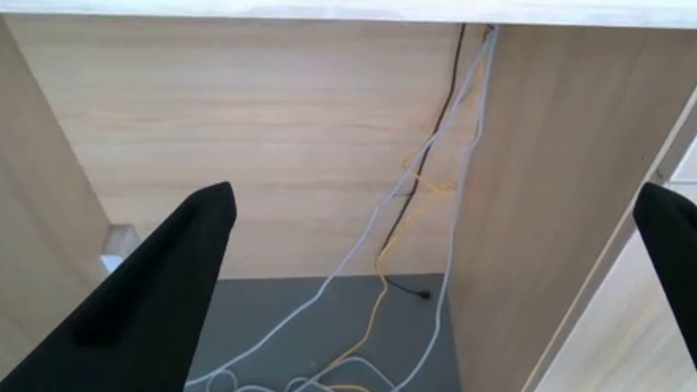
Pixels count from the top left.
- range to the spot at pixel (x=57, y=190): 96cm.
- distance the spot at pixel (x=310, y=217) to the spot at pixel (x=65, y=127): 47cm.
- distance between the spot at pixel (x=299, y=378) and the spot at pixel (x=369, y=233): 34cm.
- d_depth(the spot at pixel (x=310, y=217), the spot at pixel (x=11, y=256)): 28cm.
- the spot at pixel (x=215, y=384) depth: 110cm.
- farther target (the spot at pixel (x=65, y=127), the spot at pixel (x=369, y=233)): The spot at pixel (x=369, y=233).
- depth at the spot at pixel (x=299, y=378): 110cm.
